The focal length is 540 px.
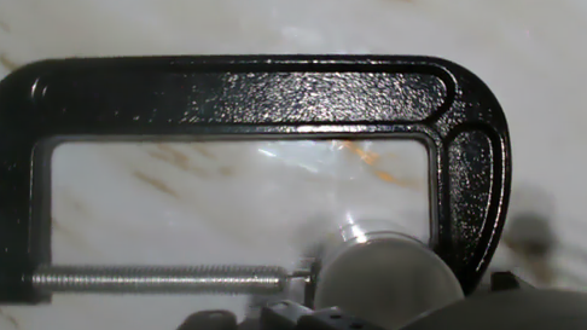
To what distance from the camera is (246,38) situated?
31.6 centimetres

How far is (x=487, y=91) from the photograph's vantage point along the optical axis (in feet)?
0.96

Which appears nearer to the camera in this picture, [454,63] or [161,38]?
[454,63]

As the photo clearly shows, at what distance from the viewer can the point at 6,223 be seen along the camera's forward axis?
12.02 inches

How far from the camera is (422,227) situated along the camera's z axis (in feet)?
1.01

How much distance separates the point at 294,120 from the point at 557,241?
0.530ft

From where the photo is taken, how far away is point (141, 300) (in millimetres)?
317

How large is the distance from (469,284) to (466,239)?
2.4 centimetres

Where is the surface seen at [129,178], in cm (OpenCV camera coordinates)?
(-9.4, 0.8, 31.8)

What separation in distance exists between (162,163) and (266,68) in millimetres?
82

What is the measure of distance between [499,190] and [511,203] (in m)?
0.02

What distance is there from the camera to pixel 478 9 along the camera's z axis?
0.31 meters

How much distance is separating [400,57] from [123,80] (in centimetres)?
15.4

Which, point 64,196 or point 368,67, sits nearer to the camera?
point 368,67

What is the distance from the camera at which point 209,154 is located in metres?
0.32

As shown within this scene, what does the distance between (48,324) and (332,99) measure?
207 mm

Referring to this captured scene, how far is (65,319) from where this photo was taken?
0.32 meters

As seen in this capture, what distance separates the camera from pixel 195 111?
0.30 m

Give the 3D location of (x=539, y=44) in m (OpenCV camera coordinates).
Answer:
(0.139, -0.068, 0.306)

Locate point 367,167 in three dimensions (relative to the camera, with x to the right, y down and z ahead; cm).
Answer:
(4.2, 0.1, 31.0)
